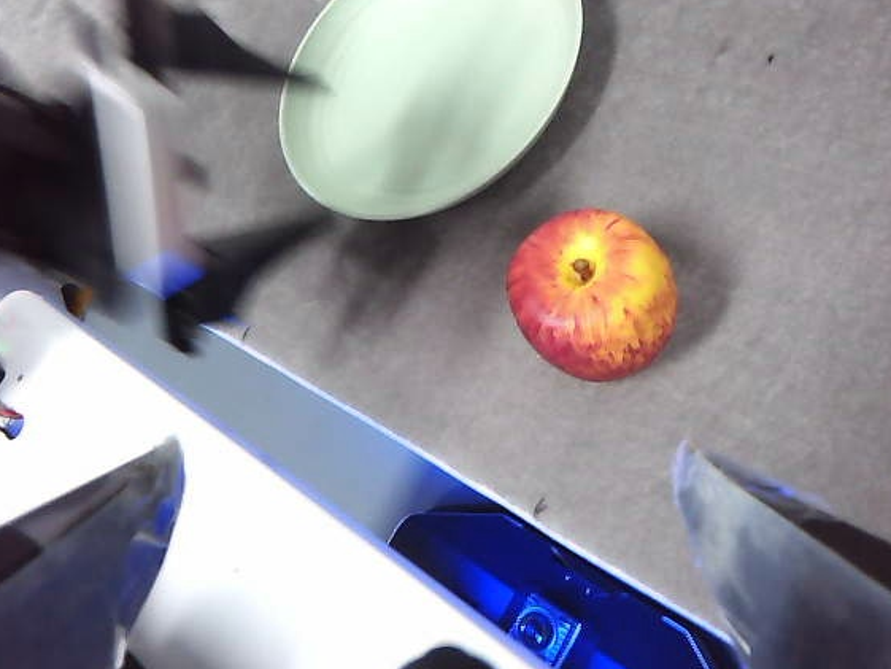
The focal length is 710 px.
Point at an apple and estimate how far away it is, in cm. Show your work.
Position in the image: (593, 296)
Opposite edges: (532, 232), (656, 356)
Apparent size = √((656 − 532)² + (356 − 232)²) = 175 px
Physical size ≈ 7.5 cm
Depth = focal length × physical size / apparent size = 710 × 7.5 / 175 = 30.4 cm
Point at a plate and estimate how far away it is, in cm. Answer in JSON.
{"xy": [431, 78], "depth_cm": 45.1}
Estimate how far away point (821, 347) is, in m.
0.305
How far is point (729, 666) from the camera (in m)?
0.808
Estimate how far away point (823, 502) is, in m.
0.286
